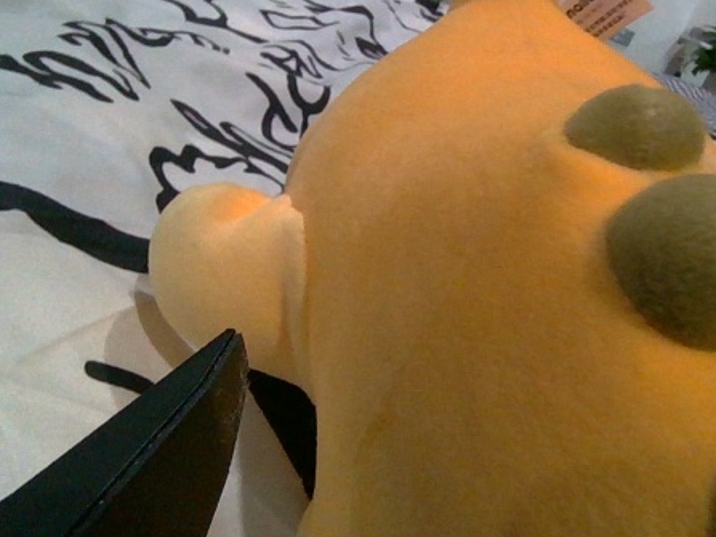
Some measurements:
The straight-line distance between the gripper tips and the toy at (482, 286) is 27 mm.
